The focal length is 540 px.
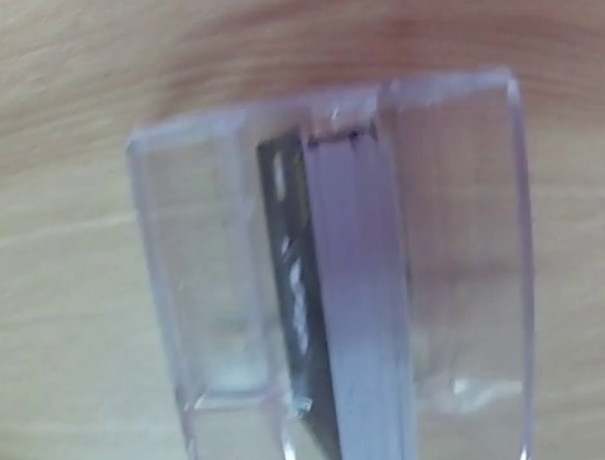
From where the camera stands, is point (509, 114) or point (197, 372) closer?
point (509, 114)

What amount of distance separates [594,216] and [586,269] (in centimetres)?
2.0

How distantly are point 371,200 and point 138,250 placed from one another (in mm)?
109

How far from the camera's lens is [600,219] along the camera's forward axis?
173 mm

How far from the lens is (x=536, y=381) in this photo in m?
0.183

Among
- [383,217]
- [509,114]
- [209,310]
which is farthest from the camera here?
[209,310]

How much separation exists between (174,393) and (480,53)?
170 millimetres

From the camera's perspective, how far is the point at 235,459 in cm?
20.0

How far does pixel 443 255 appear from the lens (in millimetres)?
181

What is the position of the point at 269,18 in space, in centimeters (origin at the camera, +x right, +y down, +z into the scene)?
(-1.1, -7.5, 17.6)

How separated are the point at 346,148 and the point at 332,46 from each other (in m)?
0.078

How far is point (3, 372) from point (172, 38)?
0.161 metres

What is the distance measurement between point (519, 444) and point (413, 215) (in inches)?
4.00

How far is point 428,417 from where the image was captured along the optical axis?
0.620ft

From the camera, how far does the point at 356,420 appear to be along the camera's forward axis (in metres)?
0.120

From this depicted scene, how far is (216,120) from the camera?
182mm

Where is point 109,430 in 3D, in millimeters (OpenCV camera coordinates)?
(-83, 83, 204)

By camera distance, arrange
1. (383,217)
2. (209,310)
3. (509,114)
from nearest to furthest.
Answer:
(383,217) → (509,114) → (209,310)

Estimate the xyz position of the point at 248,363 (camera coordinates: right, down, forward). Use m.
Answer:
(-0.020, 0.049, 0.193)

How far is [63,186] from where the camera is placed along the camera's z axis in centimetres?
19.1

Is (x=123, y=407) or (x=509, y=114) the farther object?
(x=123, y=407)

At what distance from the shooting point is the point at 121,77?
18.3 cm
